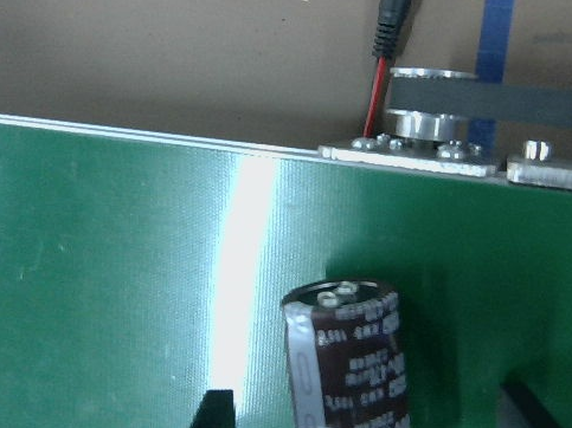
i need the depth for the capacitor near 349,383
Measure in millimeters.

Around 130 mm

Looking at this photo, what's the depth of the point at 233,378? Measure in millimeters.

Around 179 mm

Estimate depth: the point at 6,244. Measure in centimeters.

Around 20.8 cm

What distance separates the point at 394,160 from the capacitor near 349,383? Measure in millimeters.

Around 60 mm

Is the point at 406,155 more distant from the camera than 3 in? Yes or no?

Yes

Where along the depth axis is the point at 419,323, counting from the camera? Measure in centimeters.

Around 15.2 cm

